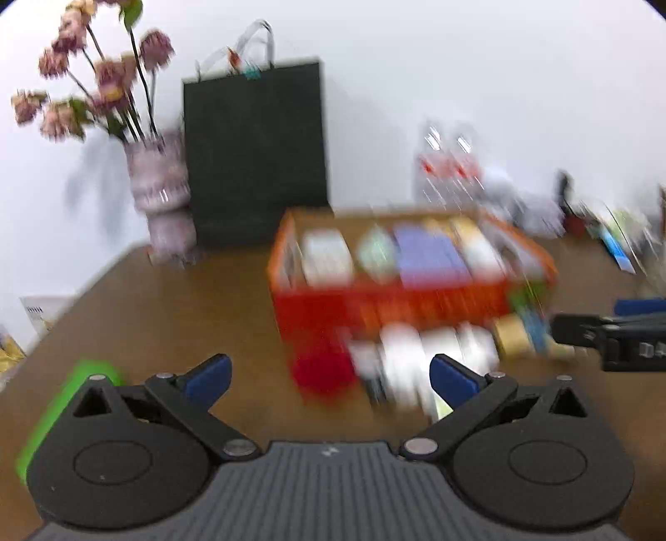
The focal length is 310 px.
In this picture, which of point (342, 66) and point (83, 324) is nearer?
point (83, 324)

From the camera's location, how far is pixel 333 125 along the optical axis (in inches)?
21.55

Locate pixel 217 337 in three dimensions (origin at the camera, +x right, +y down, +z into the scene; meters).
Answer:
(-0.135, 0.065, 0.339)

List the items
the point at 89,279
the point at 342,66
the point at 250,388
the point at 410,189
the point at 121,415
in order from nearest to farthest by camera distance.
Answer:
1. the point at 121,415
2. the point at 250,388
3. the point at 342,66
4. the point at 410,189
5. the point at 89,279

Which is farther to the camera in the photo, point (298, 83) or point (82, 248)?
point (82, 248)

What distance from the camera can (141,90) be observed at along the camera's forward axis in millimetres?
477

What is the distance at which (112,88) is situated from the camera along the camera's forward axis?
0.310 m

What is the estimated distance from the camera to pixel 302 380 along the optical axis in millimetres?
254

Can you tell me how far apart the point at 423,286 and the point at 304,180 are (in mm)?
295

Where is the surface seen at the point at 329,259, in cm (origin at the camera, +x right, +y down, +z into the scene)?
(-0.6, -2.8, 41.6)

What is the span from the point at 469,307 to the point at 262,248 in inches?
14.56

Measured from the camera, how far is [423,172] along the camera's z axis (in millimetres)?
558

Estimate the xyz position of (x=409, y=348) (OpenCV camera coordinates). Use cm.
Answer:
(7.5, 6.7, 29.7)

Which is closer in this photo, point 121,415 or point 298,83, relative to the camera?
point 121,415

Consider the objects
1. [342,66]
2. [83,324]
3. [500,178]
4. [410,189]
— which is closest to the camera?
[83,324]

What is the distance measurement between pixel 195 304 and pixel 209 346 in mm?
100

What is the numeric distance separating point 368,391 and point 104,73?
55.0 centimetres

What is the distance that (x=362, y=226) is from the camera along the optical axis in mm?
487

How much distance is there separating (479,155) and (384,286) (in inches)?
16.56

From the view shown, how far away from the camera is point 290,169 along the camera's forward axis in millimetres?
481

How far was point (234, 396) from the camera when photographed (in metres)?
0.263

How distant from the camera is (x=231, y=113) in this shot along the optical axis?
437mm

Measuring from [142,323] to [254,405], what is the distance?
22.6cm
